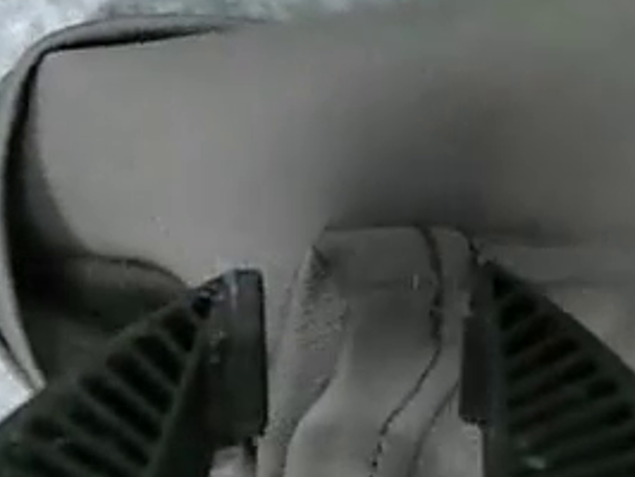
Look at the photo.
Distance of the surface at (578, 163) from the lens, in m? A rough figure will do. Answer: In this image, the depth of the surface at (578, 163) is roughly 0.14 m.
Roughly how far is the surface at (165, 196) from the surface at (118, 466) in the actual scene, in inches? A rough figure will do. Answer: distance from the surface at (165, 196) to the surface at (118, 466) is roughly 2 in
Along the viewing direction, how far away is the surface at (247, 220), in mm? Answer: The range from the camera to the surface at (247, 220) is 142 mm.
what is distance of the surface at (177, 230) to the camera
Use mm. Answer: Measured from the camera, the surface at (177, 230) is 145 mm away.
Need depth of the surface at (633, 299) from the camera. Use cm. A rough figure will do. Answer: The z-distance from the camera to the surface at (633, 299) is 15 cm.
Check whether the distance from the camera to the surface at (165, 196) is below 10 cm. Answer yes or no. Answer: no
